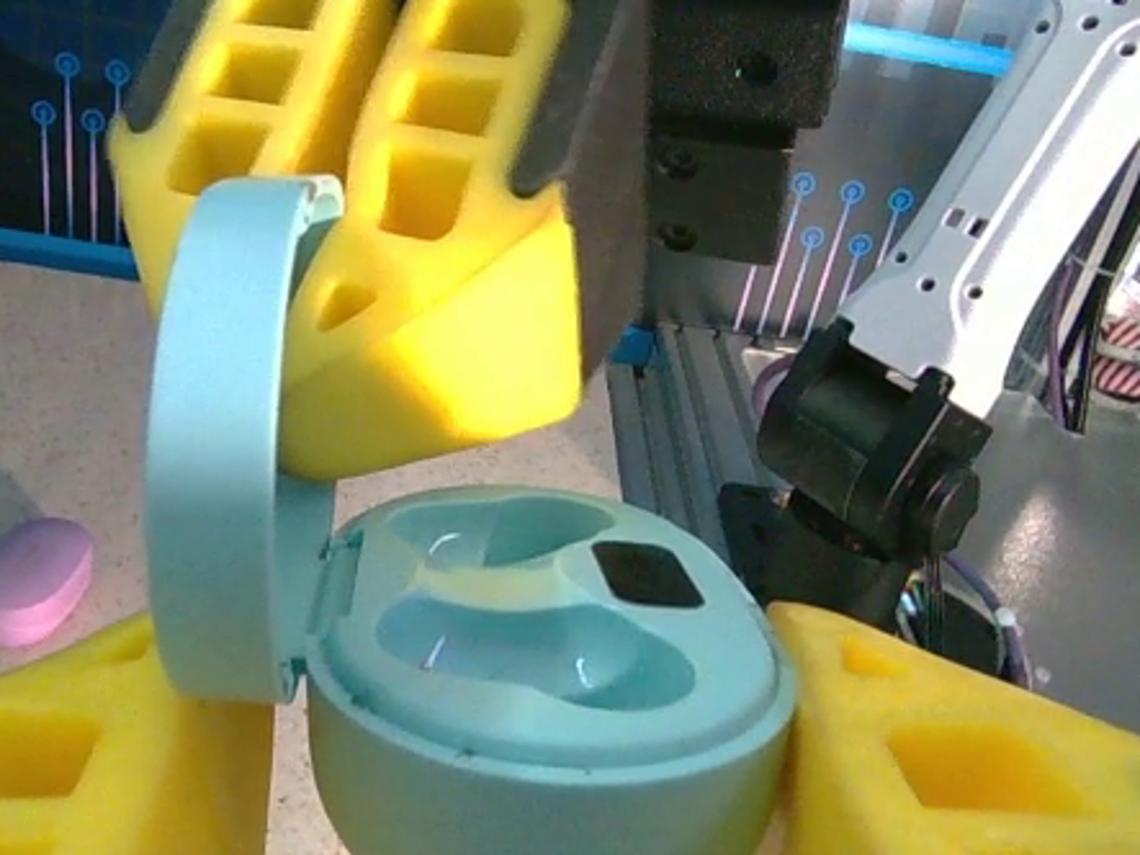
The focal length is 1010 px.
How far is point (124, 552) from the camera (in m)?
0.468
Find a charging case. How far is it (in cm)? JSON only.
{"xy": [557, 717], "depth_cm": 7.3}
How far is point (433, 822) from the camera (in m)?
0.072
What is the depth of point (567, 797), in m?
0.068
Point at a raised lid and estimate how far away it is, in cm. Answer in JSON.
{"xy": [220, 433], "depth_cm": 6.5}
